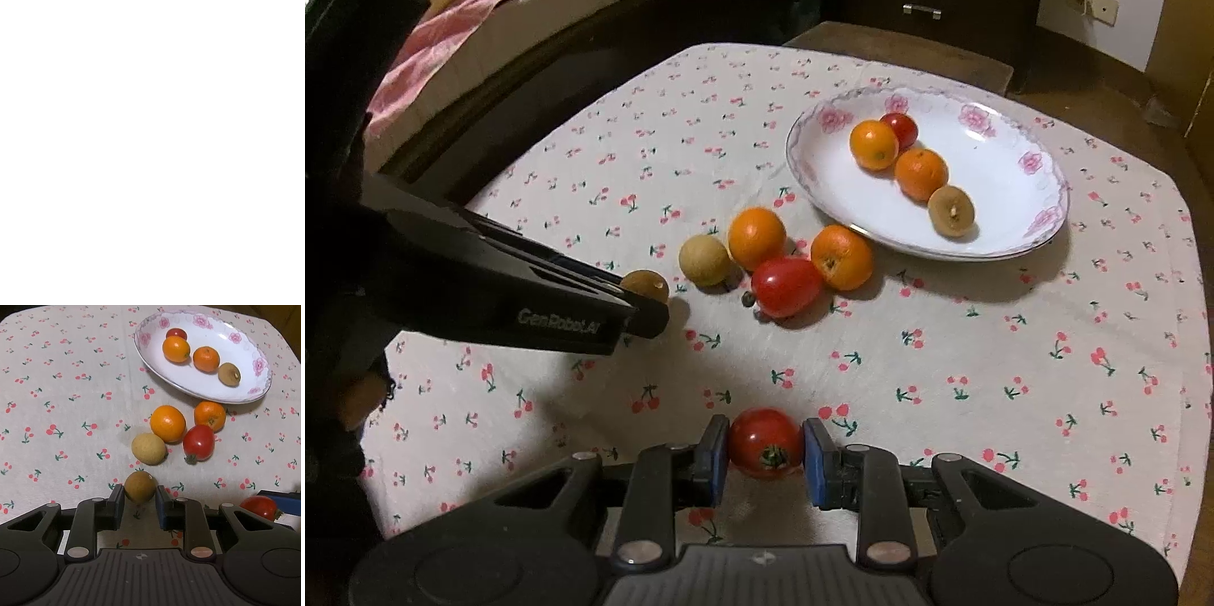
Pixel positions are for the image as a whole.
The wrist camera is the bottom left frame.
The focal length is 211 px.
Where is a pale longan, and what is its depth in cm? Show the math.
Pixel: (149, 448)
Endpoints: (133, 438), (164, 459)
Size in the image = sqrt((164 - 133)**2 + (459 - 438)**2) = 37 px
Actual size ~ 3.3 cm
Depth = focal length * actual size / size in the image = 211 * 3.3 / 37 = 18.8 cm
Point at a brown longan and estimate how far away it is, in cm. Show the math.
Pixel: (139, 487)
Endpoints: (128, 476), (151, 498)
Size in the image = sqrt((151 - 128)**2 + (498 - 476)**2) = 32 px
Actual size ~ 2.4 cm
Depth = focal length * actual size / size in the image = 211 * 2.4 / 32 = 15.8 cm
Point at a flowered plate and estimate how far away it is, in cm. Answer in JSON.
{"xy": [216, 334], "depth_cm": 28.4}
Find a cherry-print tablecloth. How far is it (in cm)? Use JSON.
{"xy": [35, 399], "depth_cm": 21.5}
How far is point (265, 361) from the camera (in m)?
0.240
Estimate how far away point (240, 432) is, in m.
0.224
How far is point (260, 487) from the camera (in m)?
0.196
